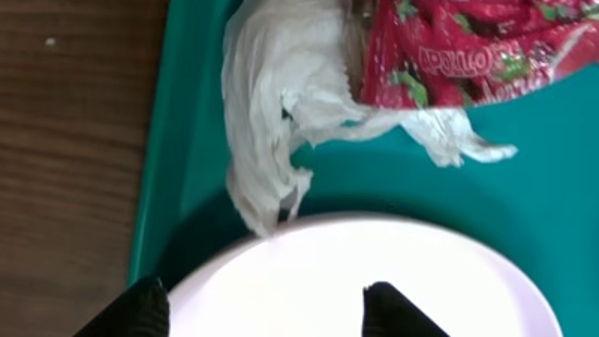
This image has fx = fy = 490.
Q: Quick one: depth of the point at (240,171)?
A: In this image, the depth of the point at (240,171) is roughly 0.157 metres.
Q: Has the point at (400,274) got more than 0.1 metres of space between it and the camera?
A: yes
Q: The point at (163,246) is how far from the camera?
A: The image puts the point at (163,246) at a depth of 0.190 metres.
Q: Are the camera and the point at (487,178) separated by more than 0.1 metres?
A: yes
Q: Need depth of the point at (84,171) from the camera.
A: From where the picture was taken, the point at (84,171) is about 0.182 metres away.
